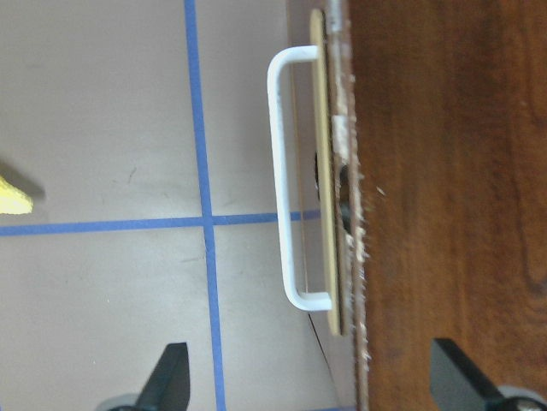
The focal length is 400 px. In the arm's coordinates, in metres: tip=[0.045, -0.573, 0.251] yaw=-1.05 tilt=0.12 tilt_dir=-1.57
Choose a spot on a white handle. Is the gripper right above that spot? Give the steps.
White handle: pixel (308, 301)
Going straight down, the gripper lands at: (280, 268)
Error right in the picture: about 0.018 m
Error up in the picture: about -0.023 m
Picture right, in the arm's axes = (cos(yaw), sin(yaw)) = (cos(-1.05), sin(-1.05)) = (0.498, -0.867)
Picture up, in the arm's axes = (-sin(yaw), cos(yaw)) = (0.867, 0.498)
Move = error right * picture right + error up * picture up = 0.018 * (0.498, -0.867) + (-0.023) * (0.867, 0.498) = (-0.011, -0.027) m
New position = tip + move = (0.045, -0.573) + (-0.011, -0.027) = (0.034, -0.600) m
Length of the move = sqrt((-0.011)^2 + (-0.027)^2) = 0.029 m
Lined up (within 0.02 m)? 0.029 >= 0.02, so no
